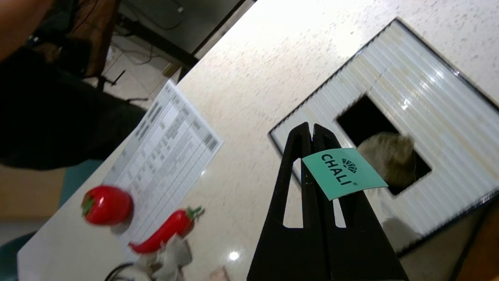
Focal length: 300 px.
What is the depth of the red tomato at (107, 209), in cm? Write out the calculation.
Physical span: about 7.1 cm
Edge pixels: (107, 185), (107, 226)
Span in pixels = 226 - 185 = 41 px
Depth = focal length * physical span / span in pixels = 300 * 7.1 / 41 = 52.0 cm
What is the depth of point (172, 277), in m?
0.470
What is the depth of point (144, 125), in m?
0.598
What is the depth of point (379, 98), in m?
0.212
